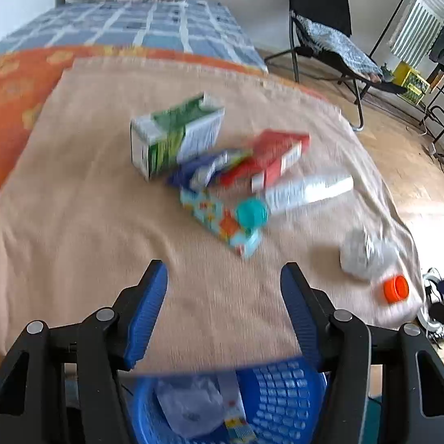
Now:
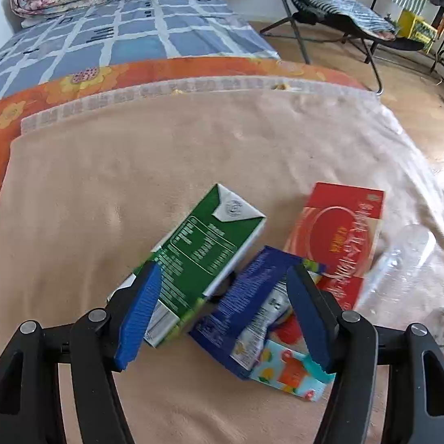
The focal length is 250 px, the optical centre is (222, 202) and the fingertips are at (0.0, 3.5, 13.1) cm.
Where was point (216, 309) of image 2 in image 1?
[181, 169]
